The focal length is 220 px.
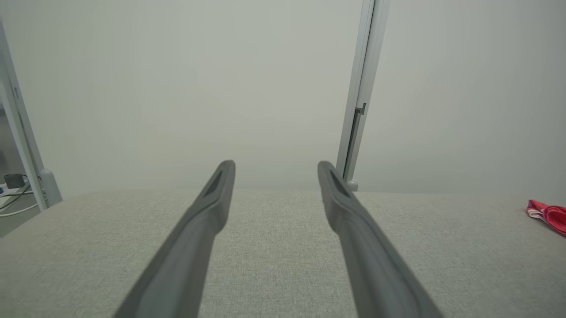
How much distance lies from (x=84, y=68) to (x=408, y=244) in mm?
880

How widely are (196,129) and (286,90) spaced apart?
11.85 inches

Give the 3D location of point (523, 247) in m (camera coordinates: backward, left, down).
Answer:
(-0.300, -0.353, 0.141)

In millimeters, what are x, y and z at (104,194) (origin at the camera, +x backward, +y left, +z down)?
(-421, 353, 85)

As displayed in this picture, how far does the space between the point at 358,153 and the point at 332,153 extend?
86mm

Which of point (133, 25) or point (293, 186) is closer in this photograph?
point (133, 25)

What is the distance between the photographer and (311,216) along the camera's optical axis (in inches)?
14.00

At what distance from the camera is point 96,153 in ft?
2.305

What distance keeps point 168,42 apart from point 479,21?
855 millimetres

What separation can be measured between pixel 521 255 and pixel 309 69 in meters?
0.565

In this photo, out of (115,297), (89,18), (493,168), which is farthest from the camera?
(493,168)

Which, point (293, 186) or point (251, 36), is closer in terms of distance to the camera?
point (251, 36)

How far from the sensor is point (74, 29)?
562 mm

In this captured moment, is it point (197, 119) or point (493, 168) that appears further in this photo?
point (493, 168)

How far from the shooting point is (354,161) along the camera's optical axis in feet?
2.403

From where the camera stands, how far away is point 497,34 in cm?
58.9

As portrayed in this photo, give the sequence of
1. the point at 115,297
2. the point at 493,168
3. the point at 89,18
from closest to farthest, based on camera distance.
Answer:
the point at 115,297
the point at 89,18
the point at 493,168

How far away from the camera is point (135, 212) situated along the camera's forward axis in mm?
351

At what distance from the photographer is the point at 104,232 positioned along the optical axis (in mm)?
303

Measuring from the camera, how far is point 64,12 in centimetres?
54.5

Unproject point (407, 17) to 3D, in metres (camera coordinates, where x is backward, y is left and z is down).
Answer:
(-0.572, -0.333, -0.358)

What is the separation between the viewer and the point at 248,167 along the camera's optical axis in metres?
0.729

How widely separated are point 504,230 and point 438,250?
0.513ft
